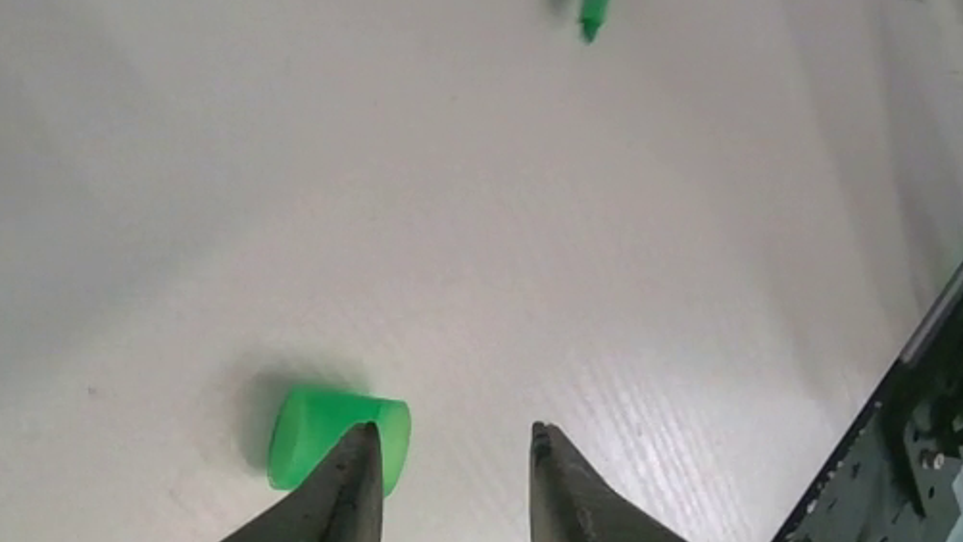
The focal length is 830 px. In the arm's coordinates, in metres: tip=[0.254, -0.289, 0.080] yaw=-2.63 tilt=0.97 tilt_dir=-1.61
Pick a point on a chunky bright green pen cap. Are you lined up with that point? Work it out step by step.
Chunky bright green pen cap: at (321, 410)
Where the gripper would land if it went straight down: (297, 392)
Gap right in the picture ≈ 0.004 m
Gap up in the picture ≈ -0.003 m
Picture right, in the arm's axes = (cos(yaw), sin(yaw)) = (cos(-2.63), sin(-2.63)) = (-0.872, -0.490)
Picture up, in the arm's axes = (-sin(yaw), cos(yaw)) = (0.490, -0.872)
Move = gap right * picture right + gap up * picture up = 0.004 * (-0.872, -0.490) + (-0.003) * (0.490, -0.872) = (-0.005, 0.001) m
Goal = tip + move = (0.254, -0.289) + (-0.005, 0.001) = (0.249, -0.288) m
Length of the move = sqrt((-0.005)^2 + 0.001^2) = 0.005 m
Lined up (within 0.02 m)? 0.005 < 0.02, so yes
